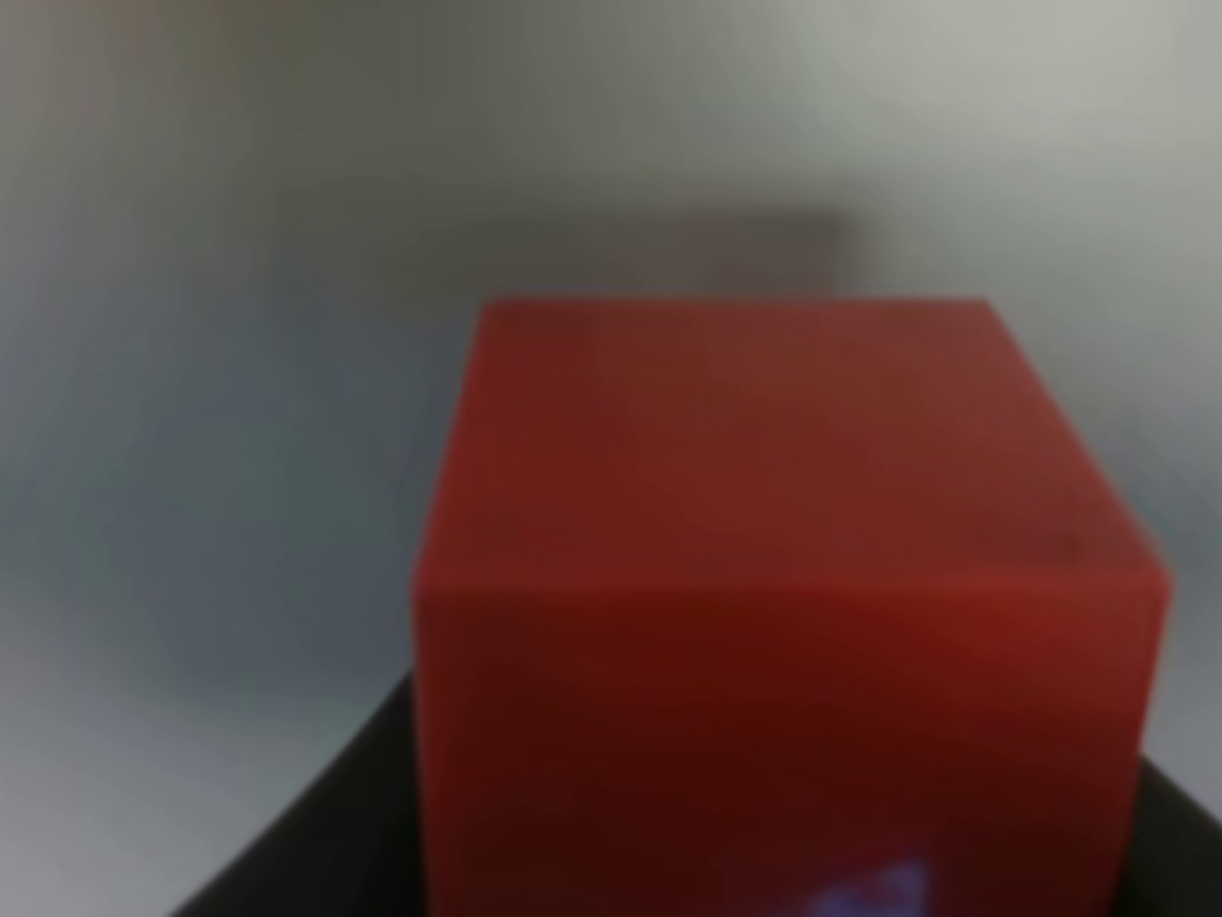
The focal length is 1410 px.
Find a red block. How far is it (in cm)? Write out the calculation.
Location: (790, 601)
Edge pixels: (415, 608), (1164, 608)
Apparent size = 1164 - 415 = 749 px
Real size ≈ 4.2 cm
Distance from the camera = focal length × real size / apparent size = 1410 × 4.2 / 749 = 7.9 cm
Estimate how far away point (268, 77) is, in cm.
13.4
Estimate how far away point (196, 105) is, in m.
0.133
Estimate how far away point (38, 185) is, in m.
0.133
